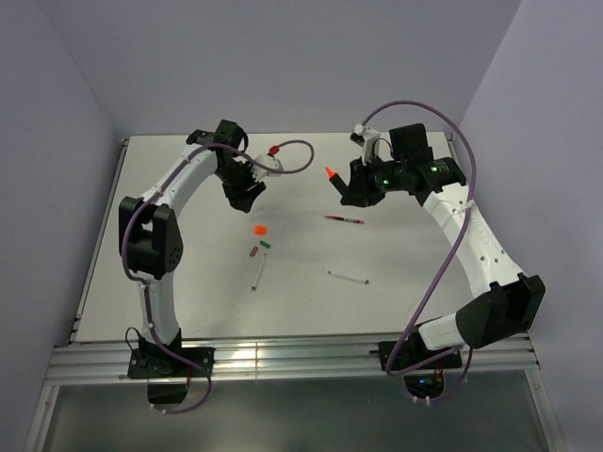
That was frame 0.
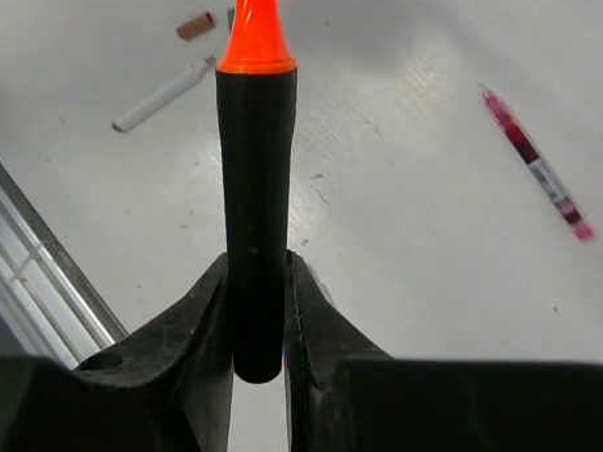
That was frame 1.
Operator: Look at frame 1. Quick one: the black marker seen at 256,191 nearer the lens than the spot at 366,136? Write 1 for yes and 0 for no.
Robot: 1
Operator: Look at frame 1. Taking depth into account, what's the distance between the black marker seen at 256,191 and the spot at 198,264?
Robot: about 340 millimeters
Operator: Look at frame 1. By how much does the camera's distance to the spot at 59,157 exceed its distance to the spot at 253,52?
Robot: about 380 millimeters
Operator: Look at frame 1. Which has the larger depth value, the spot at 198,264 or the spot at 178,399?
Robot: the spot at 198,264
